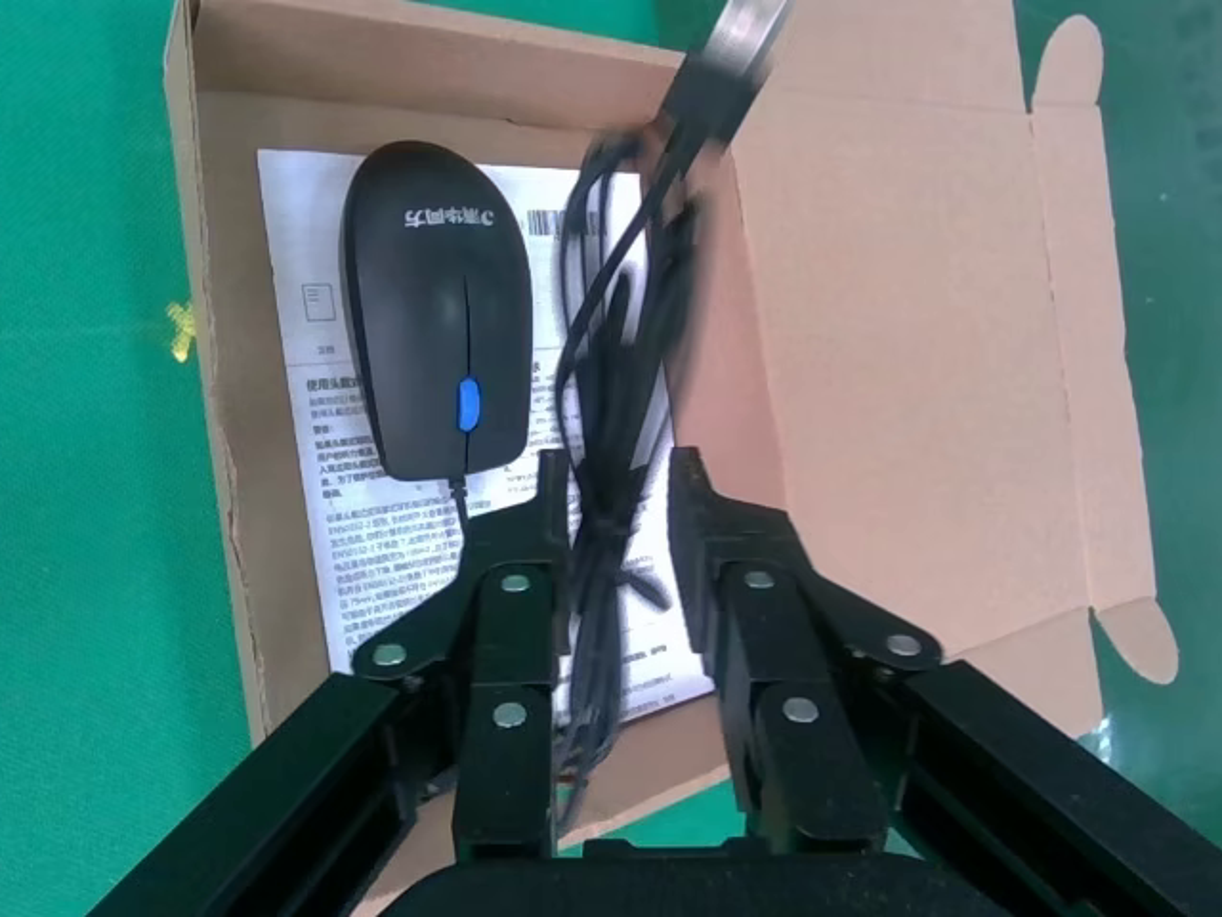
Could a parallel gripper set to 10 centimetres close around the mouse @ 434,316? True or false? True.
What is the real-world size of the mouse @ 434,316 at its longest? 10.2 centimetres.
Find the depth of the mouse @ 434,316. 24.1 centimetres.
